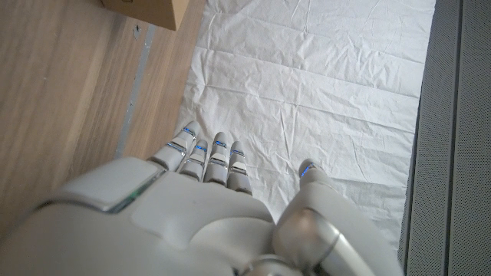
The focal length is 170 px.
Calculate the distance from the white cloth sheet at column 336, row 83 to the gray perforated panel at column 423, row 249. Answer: roughly 50.3 in
